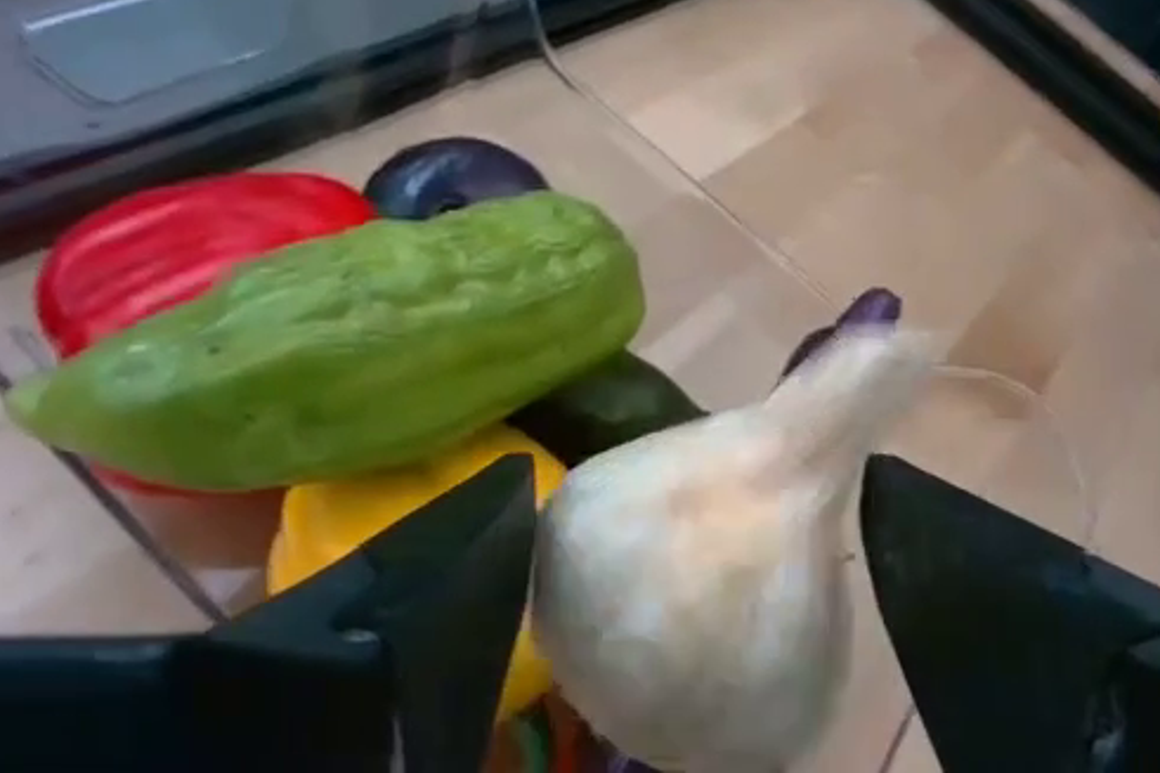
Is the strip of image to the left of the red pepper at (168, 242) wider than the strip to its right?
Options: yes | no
no
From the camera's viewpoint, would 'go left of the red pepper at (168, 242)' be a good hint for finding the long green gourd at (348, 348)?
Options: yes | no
no
